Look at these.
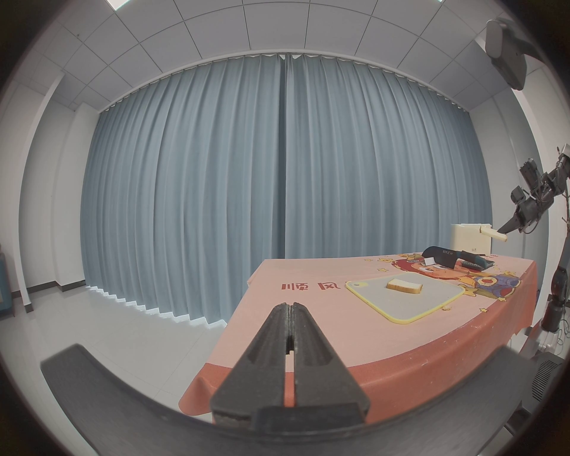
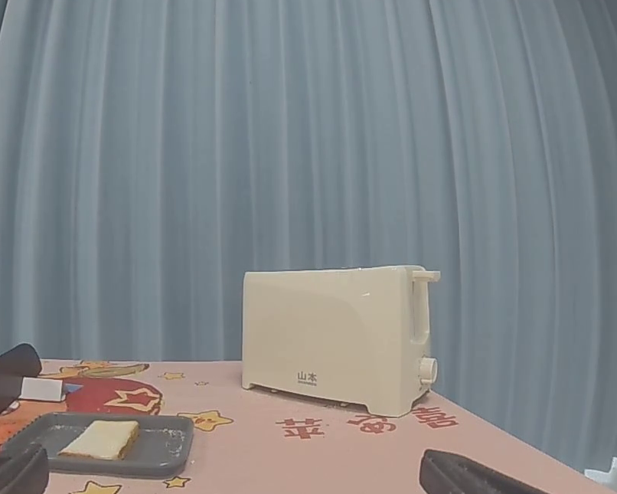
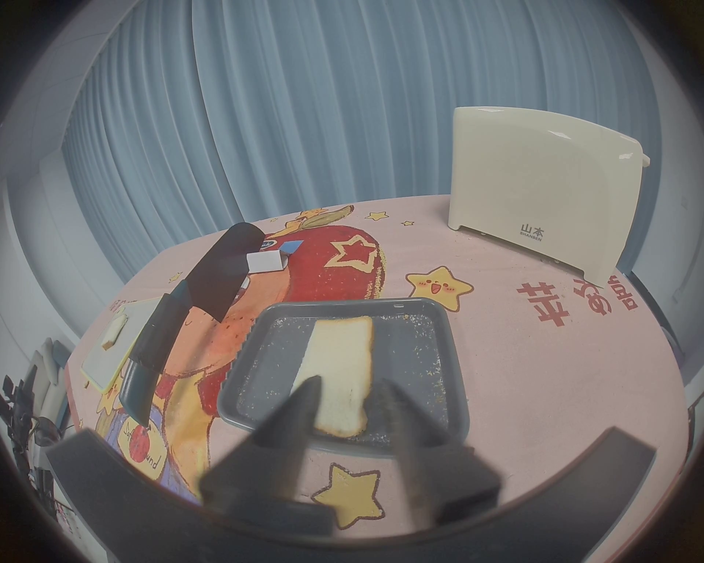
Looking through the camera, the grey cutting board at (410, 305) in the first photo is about 22.3 centimetres away.
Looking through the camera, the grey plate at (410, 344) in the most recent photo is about 12.8 centimetres away.
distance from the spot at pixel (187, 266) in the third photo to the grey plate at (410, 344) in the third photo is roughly 47.5 centimetres
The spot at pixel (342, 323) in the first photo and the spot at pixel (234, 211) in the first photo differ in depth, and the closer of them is the spot at pixel (342, 323) in the first photo.
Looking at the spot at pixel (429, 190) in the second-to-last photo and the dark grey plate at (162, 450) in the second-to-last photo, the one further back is the spot at pixel (429, 190) in the second-to-last photo.
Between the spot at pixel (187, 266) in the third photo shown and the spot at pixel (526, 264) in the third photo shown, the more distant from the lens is the spot at pixel (187, 266) in the third photo shown.
